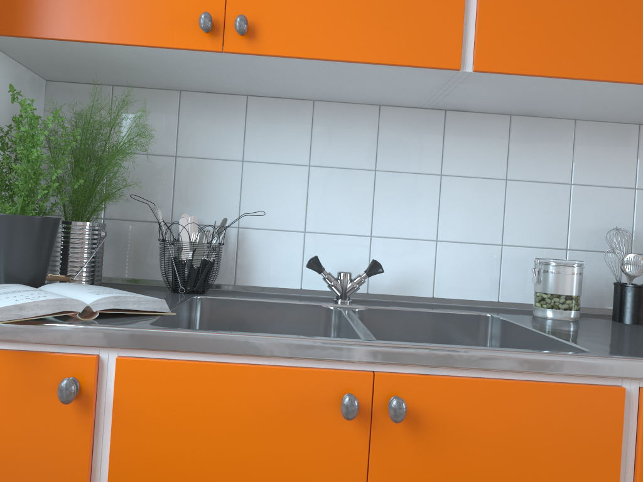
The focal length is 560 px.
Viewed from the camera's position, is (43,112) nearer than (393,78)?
No

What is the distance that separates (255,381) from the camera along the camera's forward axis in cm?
89

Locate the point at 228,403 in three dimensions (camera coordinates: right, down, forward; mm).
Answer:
(-121, 269, 884)

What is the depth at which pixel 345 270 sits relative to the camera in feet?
5.13

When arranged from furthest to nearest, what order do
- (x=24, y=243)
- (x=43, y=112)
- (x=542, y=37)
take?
(x=43, y=112) > (x=542, y=37) > (x=24, y=243)

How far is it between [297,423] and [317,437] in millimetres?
38

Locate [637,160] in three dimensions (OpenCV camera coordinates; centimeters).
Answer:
(95, -21, 159)

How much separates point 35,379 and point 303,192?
0.87 metres

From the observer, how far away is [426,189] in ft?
5.15

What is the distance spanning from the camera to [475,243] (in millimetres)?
1577

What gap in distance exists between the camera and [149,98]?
5.08 feet

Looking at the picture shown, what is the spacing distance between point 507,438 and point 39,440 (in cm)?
74

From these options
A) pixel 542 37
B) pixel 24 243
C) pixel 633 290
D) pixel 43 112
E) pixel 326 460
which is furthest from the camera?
pixel 43 112

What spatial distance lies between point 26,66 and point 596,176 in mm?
1572

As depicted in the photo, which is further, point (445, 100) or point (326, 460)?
point (445, 100)

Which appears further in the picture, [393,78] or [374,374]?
[393,78]

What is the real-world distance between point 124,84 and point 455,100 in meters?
0.90

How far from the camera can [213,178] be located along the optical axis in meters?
1.55

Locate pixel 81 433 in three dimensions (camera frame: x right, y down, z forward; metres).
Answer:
(-0.35, 0.31, 0.88)

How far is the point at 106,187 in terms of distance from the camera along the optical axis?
1.43 meters

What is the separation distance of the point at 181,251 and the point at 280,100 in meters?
0.50

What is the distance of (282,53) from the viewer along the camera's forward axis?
1201mm

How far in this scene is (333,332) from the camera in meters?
1.38
